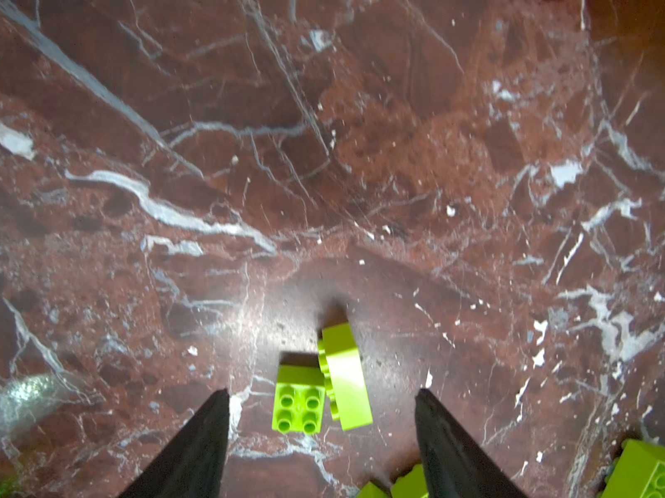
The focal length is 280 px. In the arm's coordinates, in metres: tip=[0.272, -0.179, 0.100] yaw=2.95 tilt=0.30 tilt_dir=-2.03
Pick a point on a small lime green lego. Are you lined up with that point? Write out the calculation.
Small lime green lego: pixel (340, 360)
Spot straight below the gripper: (306, 304)
Gap right in the picture ≈ 0.017 m
Gap up in the picture ≈ -0.020 m
Picture right, in the arm's axes = (cos(yaw), sin(yaw)) = (cos(2.95), sin(2.95)) = (-0.982, 0.190)
Picture up, in the arm's axes = (-sin(yaw), cos(yaw)) = (-0.190, -0.982)
Move = gap right × picture right + gap up × picture up = 0.017 × (-0.982, 0.190) + (-0.020) × (-0.190, -0.982) = (-0.013, 0.023) m
Target = tip + move = (0.272, -0.179) + (-0.013, 0.023) = (0.259, -0.156) m
Length of the move = √((-0.013)² + 0.023²) = 0.026 m
Lined up (within 0.02 m)? 0.026 ≥ 0.02, so no
